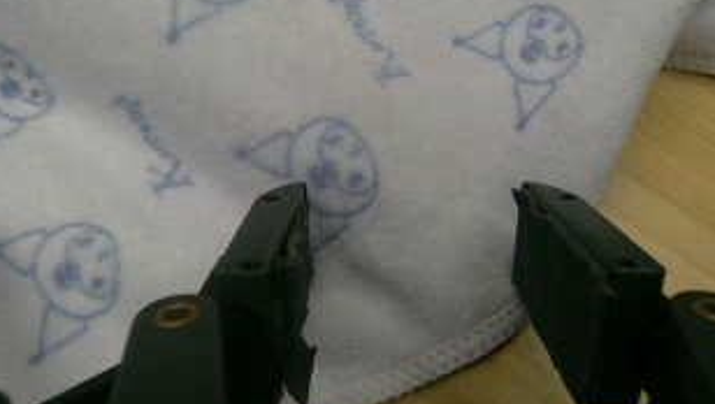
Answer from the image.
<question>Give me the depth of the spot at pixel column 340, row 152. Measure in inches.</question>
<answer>5.6 inches</answer>
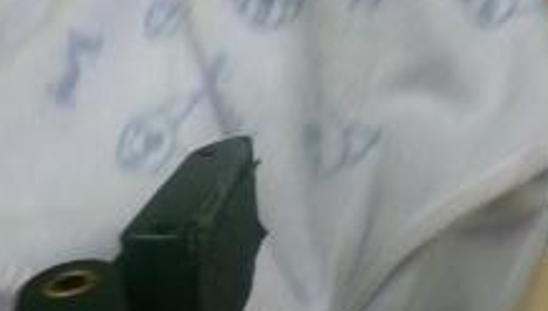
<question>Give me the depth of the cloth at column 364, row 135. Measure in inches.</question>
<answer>5.7 inches</answer>
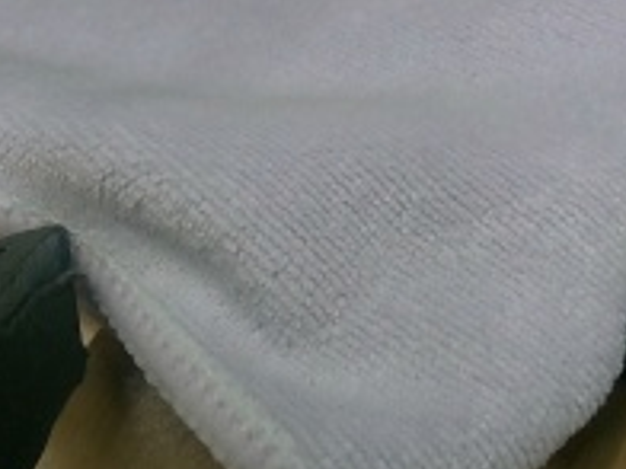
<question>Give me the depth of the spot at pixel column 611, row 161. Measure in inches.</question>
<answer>3.9 inches</answer>
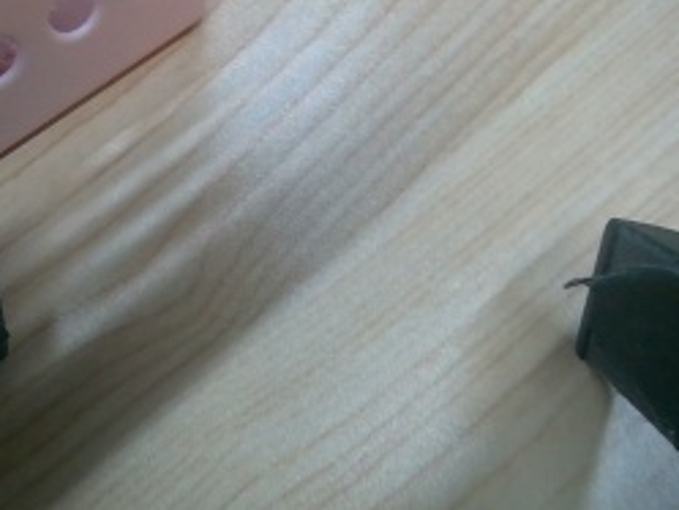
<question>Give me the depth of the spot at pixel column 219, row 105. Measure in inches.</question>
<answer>4.3 inches</answer>
